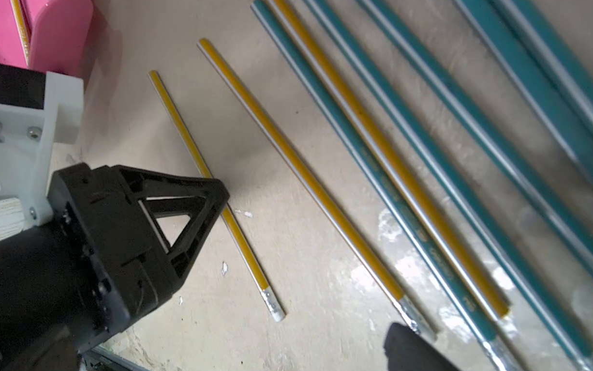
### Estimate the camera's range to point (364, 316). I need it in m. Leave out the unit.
0.178

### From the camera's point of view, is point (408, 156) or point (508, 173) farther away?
point (408, 156)

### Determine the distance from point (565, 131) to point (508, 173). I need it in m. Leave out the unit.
0.018

